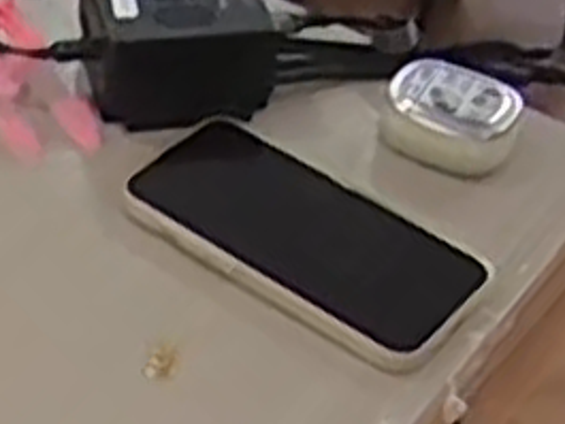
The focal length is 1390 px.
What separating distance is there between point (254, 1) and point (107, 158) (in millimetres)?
95

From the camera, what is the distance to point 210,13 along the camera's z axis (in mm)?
598

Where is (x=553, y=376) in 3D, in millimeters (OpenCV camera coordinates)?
(298, 181, 1536)

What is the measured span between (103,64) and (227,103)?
0.190 ft

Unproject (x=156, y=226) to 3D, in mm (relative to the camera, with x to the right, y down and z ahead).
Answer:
(-50, 6, 555)

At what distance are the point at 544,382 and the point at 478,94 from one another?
95.6cm

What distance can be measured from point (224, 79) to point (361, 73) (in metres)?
0.08

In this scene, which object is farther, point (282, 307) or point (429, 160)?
point (429, 160)

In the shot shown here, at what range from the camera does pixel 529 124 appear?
638 millimetres

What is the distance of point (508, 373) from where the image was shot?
149.1 centimetres

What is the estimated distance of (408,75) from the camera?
0.62 meters

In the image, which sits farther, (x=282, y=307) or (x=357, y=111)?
(x=357, y=111)

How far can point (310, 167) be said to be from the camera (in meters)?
0.59

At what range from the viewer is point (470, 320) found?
541 mm

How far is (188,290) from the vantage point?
0.55m

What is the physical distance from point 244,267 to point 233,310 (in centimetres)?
1.7

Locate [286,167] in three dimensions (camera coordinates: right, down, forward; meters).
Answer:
(0.002, -0.019, 0.597)

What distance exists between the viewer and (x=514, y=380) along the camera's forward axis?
58.55 inches

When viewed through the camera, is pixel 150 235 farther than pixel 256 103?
No

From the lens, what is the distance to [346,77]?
0.67 m
